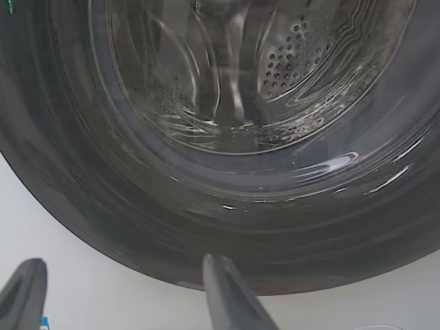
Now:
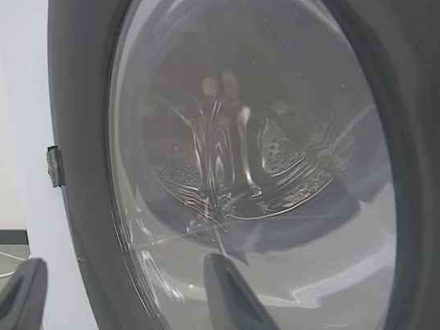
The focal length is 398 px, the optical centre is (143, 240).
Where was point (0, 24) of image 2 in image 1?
out of view
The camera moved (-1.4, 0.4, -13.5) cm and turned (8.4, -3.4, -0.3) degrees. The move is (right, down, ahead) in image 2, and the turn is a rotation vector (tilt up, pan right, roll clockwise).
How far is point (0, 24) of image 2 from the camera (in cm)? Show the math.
Same point in image 1: out of view, so can't triangulate
Depth ≈ 41.4 cm
